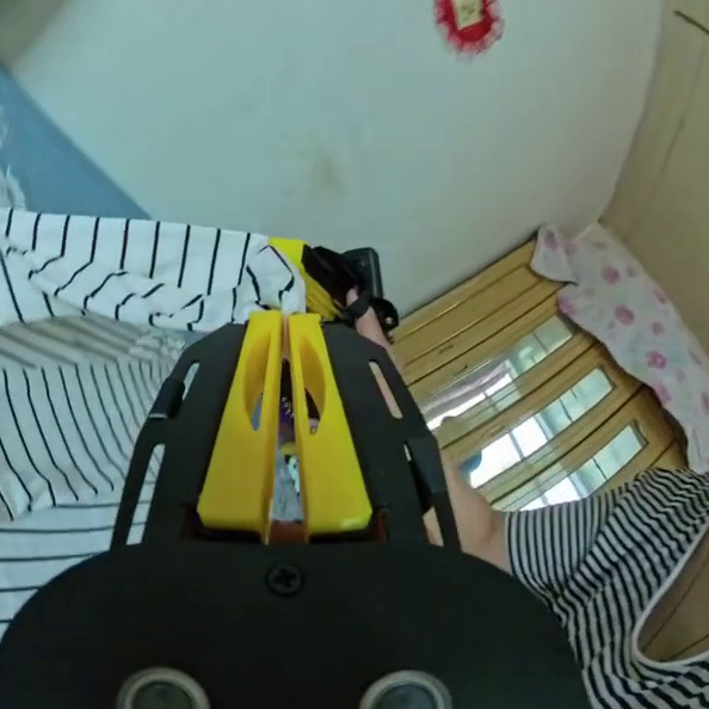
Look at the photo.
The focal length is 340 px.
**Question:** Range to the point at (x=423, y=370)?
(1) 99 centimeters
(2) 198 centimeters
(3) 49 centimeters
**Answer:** 2

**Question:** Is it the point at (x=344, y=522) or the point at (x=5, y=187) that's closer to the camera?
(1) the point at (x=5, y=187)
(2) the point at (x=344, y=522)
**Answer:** 2

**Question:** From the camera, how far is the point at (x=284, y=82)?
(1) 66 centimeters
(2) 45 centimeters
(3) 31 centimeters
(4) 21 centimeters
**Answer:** 1

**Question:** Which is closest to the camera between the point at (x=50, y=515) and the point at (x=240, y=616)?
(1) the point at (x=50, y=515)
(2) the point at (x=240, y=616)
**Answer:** 2

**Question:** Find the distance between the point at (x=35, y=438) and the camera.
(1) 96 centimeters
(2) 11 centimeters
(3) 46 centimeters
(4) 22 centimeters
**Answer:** 4

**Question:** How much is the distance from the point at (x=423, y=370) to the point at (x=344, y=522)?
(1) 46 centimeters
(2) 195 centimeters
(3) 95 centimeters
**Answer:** 2

